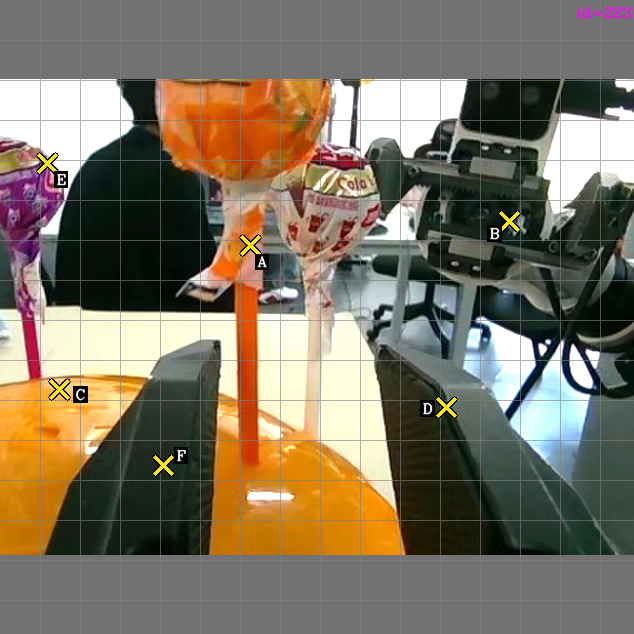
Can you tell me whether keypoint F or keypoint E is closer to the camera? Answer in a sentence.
Keypoint F sits closer.
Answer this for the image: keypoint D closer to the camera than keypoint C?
Yes.
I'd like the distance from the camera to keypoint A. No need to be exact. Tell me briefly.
0.12 m from the camera.
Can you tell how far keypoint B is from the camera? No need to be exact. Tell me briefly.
Depth: 0.30 m.
